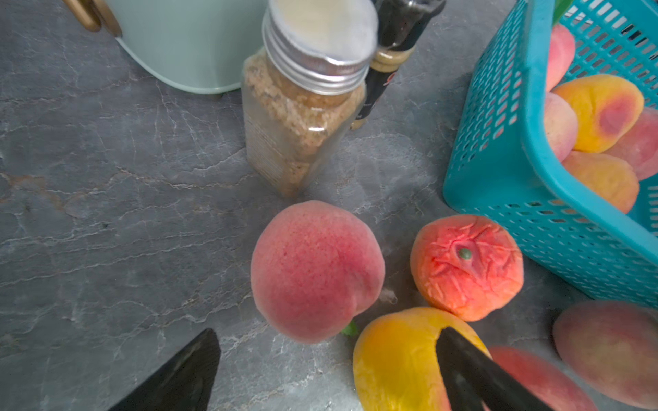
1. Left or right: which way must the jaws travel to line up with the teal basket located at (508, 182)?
Right.
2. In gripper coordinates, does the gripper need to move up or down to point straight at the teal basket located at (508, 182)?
Up.
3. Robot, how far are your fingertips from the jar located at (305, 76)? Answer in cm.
9.5 centimeters.
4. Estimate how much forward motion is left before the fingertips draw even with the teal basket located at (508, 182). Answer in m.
0.077 meters.
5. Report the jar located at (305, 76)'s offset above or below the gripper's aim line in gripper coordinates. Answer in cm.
Up: 9.0 centimeters.
